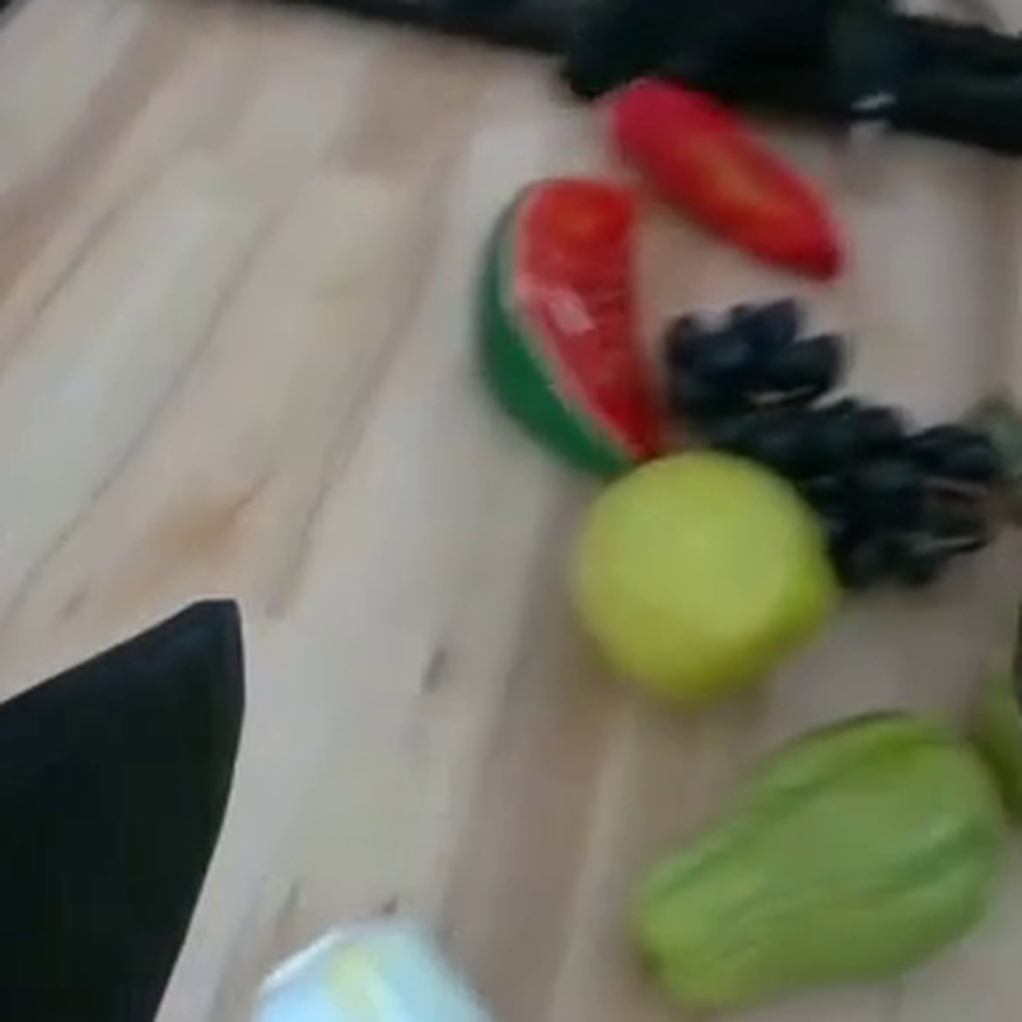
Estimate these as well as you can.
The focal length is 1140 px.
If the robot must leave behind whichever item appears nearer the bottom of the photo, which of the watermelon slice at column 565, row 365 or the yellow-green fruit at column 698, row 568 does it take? the watermelon slice
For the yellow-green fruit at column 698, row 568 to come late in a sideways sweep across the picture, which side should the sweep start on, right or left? left
